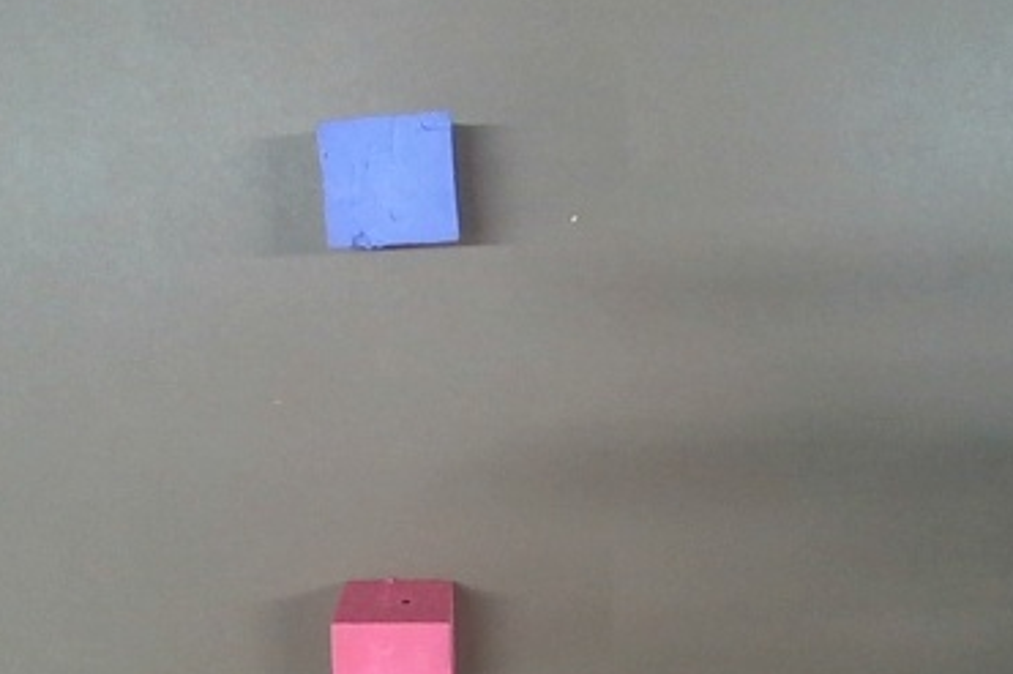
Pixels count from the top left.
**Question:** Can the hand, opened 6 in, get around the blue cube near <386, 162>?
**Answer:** yes

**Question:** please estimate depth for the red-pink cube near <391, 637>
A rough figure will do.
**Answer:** roughly 21 in

